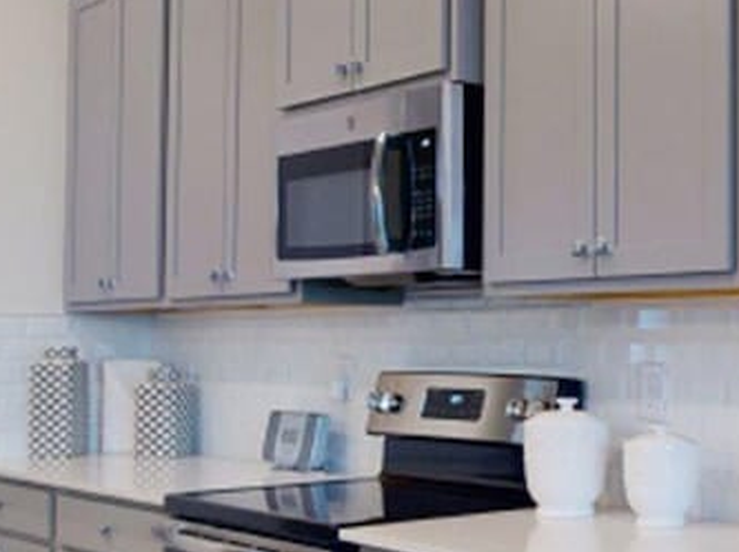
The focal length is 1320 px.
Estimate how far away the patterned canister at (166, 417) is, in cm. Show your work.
Opposite edges: (164, 364), (164, 460)
Physical size ≈ 30.3 cm
Size in pixels = 460 - 364 = 96 px
Depth = focal length · physical size / size in pixels = 1320 · 30.3 / 96 = 416.6 cm
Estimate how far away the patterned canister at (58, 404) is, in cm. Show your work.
Opposite edges: (58, 346), (58, 460)
Physical size ≈ 36.3 cm
Size in pixels = 460 - 346 = 114 px
Depth = focal length · physical size / size in pixels = 1320 · 36.3 / 114 = 420.3 cm
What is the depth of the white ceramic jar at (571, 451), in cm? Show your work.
Opposite edges: (567, 398), (567, 519)
Physical size ≈ 24.7 cm
Size in pixels = 519 - 398 = 121 px
Depth = focal length · physical size / size in pixels = 1320 · 24.7 / 121 = 269.5 cm
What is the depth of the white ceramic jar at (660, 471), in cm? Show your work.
Opposite edges: (659, 426), (659, 528)
Physical size ≈ 19.7 cm
Size in pixels = 528 - 426 = 102 px
Depth = focal length · physical size / size in pixels = 1320 · 19.7 / 102 = 254.9 cm
